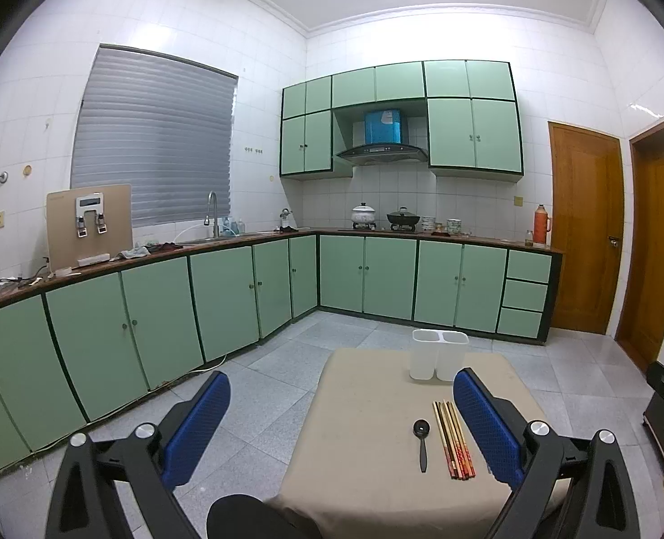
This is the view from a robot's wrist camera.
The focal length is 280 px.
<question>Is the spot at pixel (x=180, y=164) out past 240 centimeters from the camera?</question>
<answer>No</answer>
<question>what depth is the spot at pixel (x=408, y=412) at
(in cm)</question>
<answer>55.6 centimeters</answer>
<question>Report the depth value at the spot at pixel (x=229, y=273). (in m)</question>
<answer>1.696 meters</answer>
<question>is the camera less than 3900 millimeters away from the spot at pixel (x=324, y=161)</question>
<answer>Yes</answer>
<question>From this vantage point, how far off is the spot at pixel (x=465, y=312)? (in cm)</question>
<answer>203.7 centimeters</answer>
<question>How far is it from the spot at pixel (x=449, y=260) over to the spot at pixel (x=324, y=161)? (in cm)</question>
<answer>147.6 centimeters</answer>
